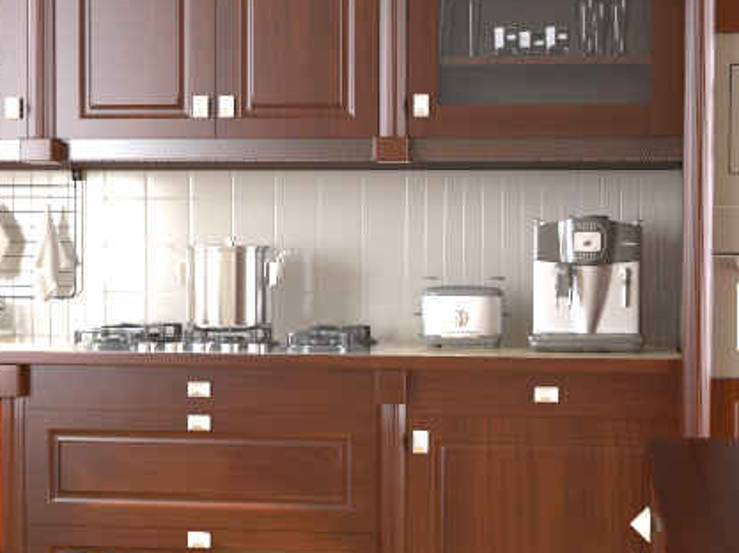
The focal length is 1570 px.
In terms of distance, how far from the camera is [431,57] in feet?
11.9

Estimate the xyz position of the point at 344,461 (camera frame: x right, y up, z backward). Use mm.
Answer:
(-56, -423, -3575)

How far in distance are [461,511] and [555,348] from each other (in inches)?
17.2

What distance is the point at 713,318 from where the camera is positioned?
11.3 ft

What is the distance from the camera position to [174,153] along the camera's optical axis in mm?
3753

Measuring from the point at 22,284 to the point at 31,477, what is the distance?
0.76 metres

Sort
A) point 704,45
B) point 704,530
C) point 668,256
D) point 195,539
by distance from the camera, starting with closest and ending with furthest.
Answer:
point 704,530, point 704,45, point 195,539, point 668,256

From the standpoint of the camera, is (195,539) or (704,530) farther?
(195,539)

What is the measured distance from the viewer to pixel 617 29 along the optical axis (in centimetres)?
358

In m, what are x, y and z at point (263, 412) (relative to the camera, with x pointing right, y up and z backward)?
(-0.24, -0.31, -3.59)

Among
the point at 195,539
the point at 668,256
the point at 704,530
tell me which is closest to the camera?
the point at 704,530

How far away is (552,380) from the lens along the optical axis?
11.5 ft

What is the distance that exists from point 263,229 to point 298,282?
17 cm

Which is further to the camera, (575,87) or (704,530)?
(575,87)

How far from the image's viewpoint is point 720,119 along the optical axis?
3436mm

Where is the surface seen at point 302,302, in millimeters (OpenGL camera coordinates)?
(-177, -68, -4164)

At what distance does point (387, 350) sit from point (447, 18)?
0.78m

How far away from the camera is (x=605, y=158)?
360 centimetres

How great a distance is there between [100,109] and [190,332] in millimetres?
576

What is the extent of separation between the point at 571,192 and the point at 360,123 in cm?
68

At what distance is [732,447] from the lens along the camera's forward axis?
1.99m

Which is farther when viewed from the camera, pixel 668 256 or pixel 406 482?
pixel 668 256

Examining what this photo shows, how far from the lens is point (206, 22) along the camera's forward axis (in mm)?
3718
